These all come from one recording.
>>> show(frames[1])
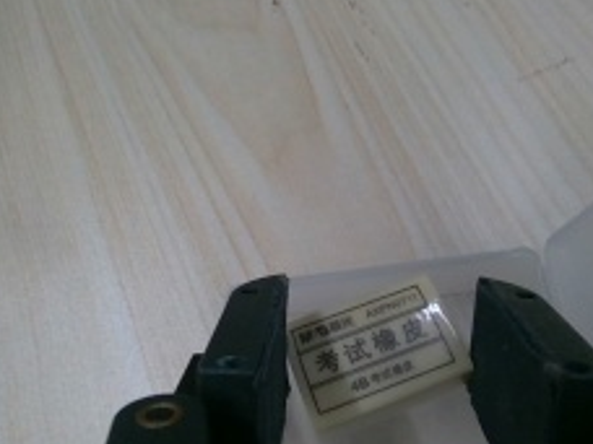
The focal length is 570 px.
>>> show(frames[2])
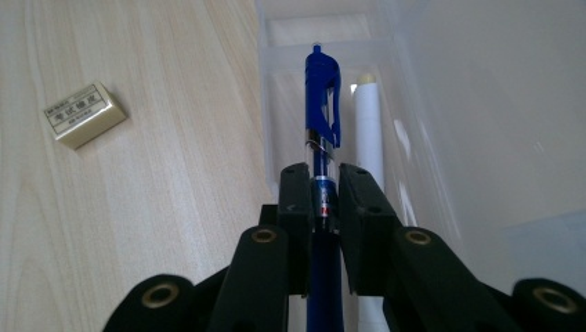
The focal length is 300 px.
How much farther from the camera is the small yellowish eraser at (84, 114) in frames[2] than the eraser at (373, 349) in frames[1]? 0.062 m
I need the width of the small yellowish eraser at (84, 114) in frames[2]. 0.032 m
